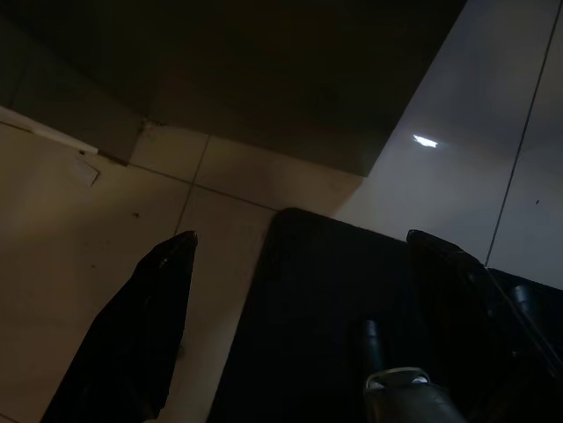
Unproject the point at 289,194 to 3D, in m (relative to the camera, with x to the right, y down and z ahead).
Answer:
(0.016, -0.037, 0.724)

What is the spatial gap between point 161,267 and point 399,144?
27.06 inches

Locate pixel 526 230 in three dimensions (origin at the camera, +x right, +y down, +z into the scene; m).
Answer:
(0.461, 0.034, 0.658)

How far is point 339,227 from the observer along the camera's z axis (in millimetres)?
701

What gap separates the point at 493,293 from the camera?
74 millimetres

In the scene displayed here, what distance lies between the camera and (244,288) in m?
0.72

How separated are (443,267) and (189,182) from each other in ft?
2.36

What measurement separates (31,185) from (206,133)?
0.46 meters

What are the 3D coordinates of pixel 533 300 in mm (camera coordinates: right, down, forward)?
(455, 160, 631)

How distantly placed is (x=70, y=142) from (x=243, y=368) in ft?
1.84

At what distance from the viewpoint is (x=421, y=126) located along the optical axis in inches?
27.61

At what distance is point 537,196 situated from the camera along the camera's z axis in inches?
26.10

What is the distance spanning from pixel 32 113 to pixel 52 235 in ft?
1.31

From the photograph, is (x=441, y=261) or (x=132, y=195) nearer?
(x=441, y=261)

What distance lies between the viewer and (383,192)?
696 mm

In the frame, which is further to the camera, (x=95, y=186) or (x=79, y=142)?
(x=95, y=186)

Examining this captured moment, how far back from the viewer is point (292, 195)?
0.72 metres

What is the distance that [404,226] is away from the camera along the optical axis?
0.68m

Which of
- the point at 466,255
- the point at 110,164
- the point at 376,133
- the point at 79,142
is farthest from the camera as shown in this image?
the point at 110,164

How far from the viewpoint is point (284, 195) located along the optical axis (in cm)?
72.6

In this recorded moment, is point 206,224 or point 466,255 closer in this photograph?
point 466,255

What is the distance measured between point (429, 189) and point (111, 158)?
658mm

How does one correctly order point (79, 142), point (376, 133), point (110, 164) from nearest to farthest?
point (376, 133) < point (79, 142) < point (110, 164)
